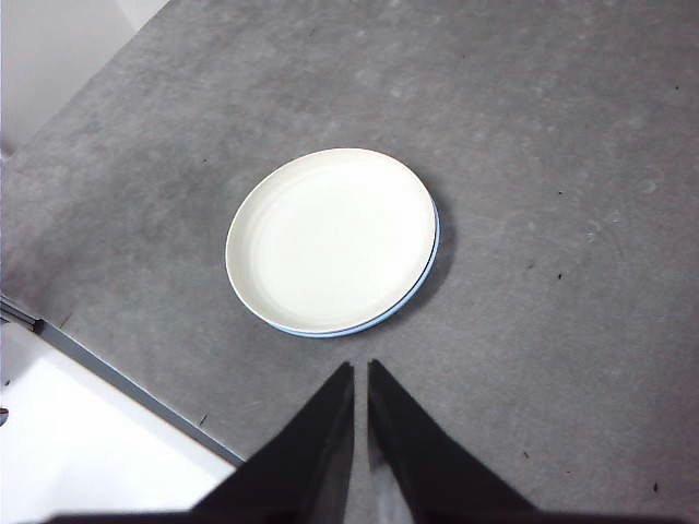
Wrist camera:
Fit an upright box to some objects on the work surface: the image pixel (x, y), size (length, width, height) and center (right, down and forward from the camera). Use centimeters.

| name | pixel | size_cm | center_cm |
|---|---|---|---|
| white plate | [331, 242] | [20.5, 19.4, 2.8] | [-1.7, -2.1, 47.7] |

